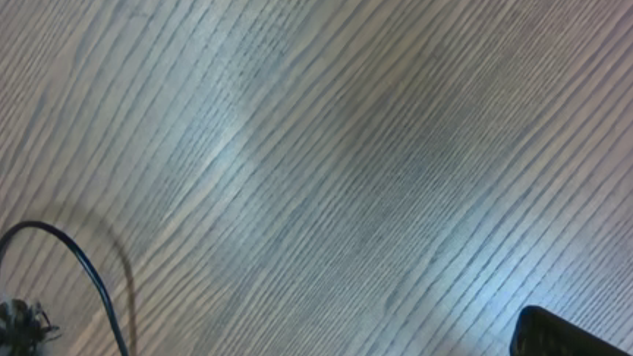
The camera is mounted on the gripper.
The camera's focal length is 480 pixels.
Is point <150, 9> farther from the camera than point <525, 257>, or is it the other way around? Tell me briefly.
In this photo, of point <150, 9> and point <525, 257>, the more distant one is point <525, 257>.
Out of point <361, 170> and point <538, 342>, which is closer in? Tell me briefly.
Between point <361, 170> and point <538, 342>, the one closer to the camera is point <538, 342>.
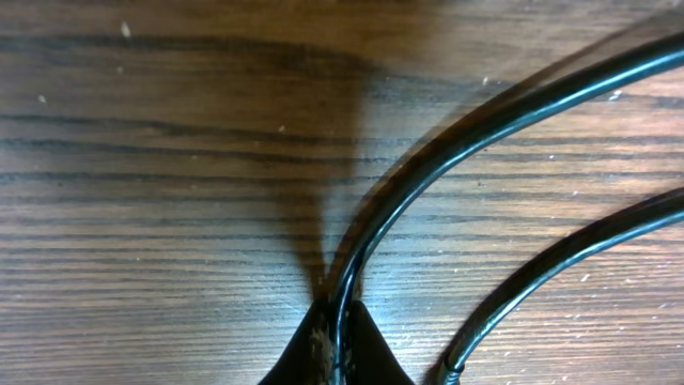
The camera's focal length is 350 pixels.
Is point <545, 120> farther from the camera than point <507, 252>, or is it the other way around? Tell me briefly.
In this photo, of point <545, 120> and point <507, 252>, the more distant one is point <507, 252>.
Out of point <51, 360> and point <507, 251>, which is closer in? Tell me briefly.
Between point <51, 360> and point <507, 251>, the one closer to the camera is point <507, 251>.
